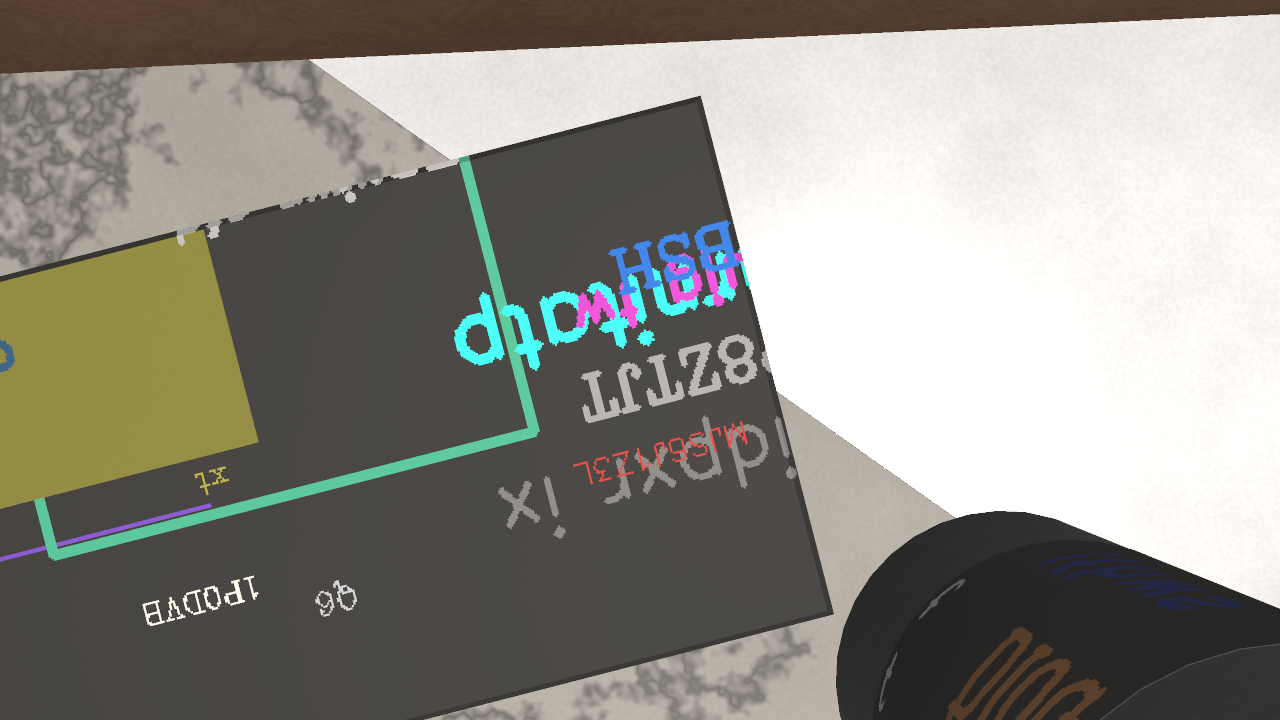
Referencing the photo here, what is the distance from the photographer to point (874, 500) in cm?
25.7

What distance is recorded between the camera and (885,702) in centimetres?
20.7

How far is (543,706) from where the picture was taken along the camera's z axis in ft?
0.84

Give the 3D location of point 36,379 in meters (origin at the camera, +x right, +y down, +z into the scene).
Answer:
(-0.076, 0.002, 0.180)

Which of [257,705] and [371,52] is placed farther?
[371,52]

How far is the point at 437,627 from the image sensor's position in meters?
0.18

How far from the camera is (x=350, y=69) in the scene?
25.3 centimetres

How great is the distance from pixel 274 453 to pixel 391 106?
0.09 m

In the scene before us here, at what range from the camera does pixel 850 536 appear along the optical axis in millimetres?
257

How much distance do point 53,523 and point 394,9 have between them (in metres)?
0.09

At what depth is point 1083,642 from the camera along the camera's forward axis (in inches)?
6.26

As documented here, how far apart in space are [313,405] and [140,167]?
0.10m

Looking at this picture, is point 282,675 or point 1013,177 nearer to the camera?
point 282,675

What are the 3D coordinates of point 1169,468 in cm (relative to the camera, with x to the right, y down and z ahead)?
(9.5, 1.9, 25.4)

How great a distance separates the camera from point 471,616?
0.590 ft

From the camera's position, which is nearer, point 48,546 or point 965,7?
point 48,546

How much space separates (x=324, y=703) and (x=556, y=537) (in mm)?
36

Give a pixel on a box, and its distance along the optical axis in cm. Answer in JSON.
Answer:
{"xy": [398, 444], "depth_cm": 18.0}
